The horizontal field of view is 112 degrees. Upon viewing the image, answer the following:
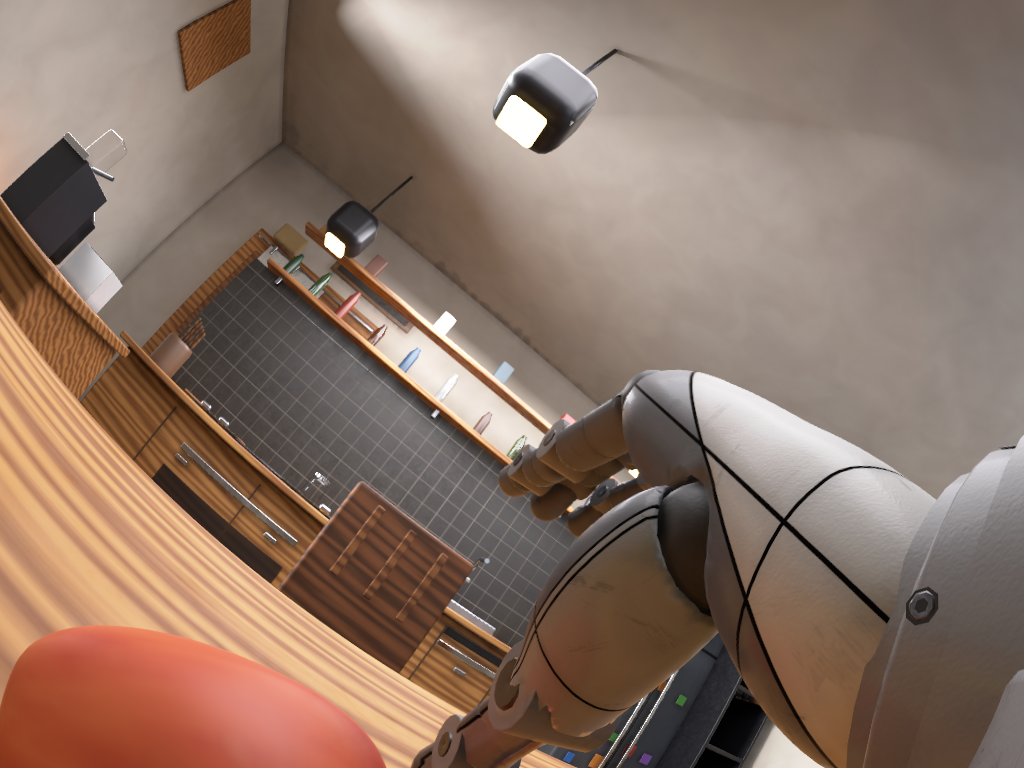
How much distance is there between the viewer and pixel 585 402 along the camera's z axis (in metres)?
4.615

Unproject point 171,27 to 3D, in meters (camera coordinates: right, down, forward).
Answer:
(-1.921, -2.011, 2.014)

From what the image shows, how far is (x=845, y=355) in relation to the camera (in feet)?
8.376

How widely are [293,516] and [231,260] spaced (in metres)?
2.235

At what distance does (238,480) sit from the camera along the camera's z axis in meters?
2.514

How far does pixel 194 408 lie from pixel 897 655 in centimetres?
291.2

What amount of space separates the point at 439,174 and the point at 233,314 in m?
1.720

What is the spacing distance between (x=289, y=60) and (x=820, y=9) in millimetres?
3534

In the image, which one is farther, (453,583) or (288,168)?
(288,168)

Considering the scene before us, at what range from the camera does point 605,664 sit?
0.081 m

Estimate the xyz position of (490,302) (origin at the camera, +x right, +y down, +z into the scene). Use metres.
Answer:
(-0.180, -0.683, 4.340)

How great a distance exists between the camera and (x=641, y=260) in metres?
2.999

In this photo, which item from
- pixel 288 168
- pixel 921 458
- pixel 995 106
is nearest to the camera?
pixel 995 106

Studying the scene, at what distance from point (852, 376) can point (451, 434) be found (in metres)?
2.635

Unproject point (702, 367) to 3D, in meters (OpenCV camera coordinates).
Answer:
(1.304, -0.113, 3.414)

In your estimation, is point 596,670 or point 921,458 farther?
point 921,458

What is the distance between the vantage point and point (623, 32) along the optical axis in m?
1.916

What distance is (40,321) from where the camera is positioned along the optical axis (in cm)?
131.1

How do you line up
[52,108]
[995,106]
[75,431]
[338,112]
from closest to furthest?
[75,431] < [995,106] < [52,108] < [338,112]

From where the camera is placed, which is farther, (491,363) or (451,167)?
(491,363)

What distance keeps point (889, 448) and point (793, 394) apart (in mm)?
798

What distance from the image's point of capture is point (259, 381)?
3.176 meters

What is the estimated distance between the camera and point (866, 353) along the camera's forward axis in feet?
8.011
